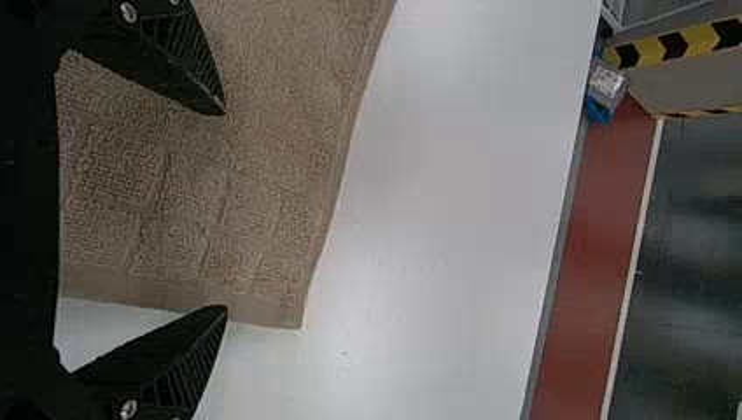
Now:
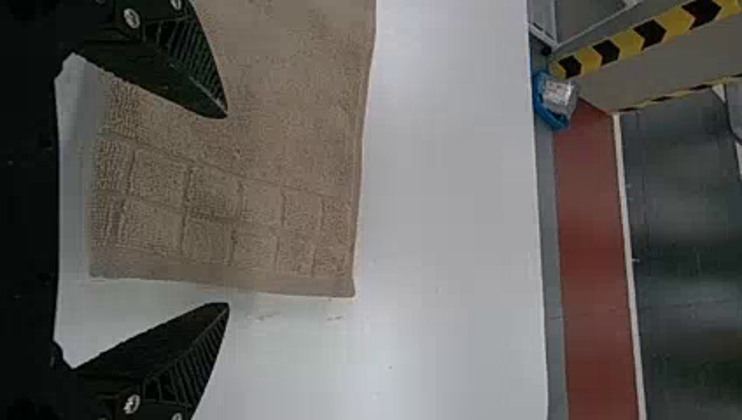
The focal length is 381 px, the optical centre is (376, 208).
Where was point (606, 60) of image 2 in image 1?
[669, 55]
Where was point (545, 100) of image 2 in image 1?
[590, 87]
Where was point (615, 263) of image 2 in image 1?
[618, 270]
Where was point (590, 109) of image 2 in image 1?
[635, 107]
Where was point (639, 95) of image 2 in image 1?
[694, 101]
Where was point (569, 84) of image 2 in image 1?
[621, 75]
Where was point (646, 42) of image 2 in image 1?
[721, 43]
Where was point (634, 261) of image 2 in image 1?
[637, 273]
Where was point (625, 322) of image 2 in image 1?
[612, 330]
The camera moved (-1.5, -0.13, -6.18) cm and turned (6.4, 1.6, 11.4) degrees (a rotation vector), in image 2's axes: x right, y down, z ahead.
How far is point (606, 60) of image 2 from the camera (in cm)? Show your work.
In image 1: (669, 55)
Lens distortion: small
Without the rotation = (669, 55) rotated by (-6.4, -1.6, -11.4) degrees = (611, 55)
Shift in x = 611 - 606 = 5 px, too small to triangulate
Estimated depth ~ 196.4 cm
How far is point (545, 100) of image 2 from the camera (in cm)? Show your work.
In image 1: (590, 87)
Lens distortion: small
Without the rotation = (590, 87) rotated by (-6.4, -1.6, -11.4) degrees = (547, 97)
Shift in y = 97 - 100 = -3 px, too small to triangulate
Estimated depth ~ 195.5 cm
